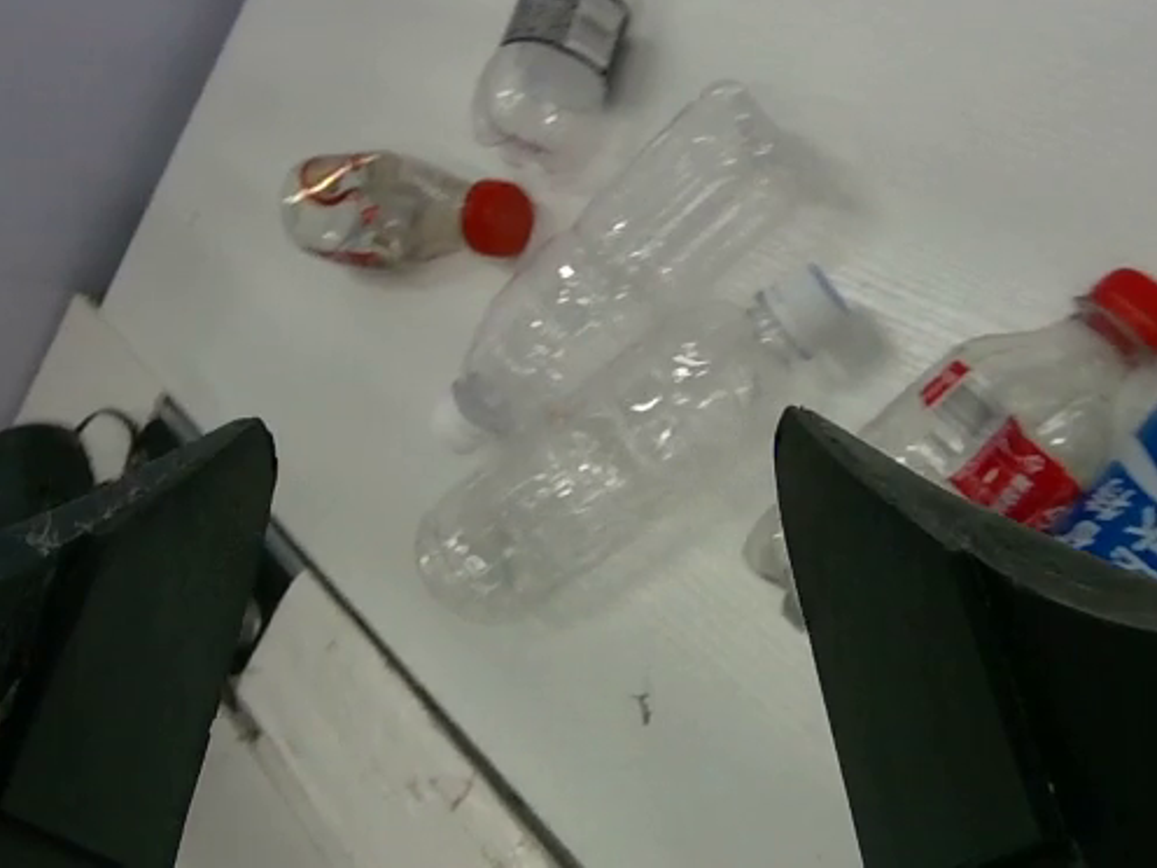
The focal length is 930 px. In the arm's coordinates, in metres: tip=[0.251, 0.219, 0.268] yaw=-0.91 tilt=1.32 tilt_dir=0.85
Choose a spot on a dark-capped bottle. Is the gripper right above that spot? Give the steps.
Dark-capped bottle: at (556, 38)
Going straight down, the gripper lands at: (939, 568)
Error right in the picture ≈ -0.118 m
Error up in the picture ≈ 0.245 m
Picture right, in the arm's axes = (cos(yaw), sin(yaw)) = (cos(-0.91), sin(-0.91)) = (0.614, -0.790)
Picture up, in the arm's axes = (-sin(yaw), cos(yaw)) = (0.790, 0.614)
Move = error right * picture right + error up * picture up = -0.118 * (0.614, -0.790) + 0.245 * (0.790, 0.614) = (0.121, 0.244) m
New position = tip + move = (0.251, 0.219) + (0.121, 0.244) = (0.372, 0.463) m
Length of the move = sqrt(0.121^2 + 0.244^2) = 0.272 m
Lined up (within 0.02 m)? 0.272 >= 0.02, so no
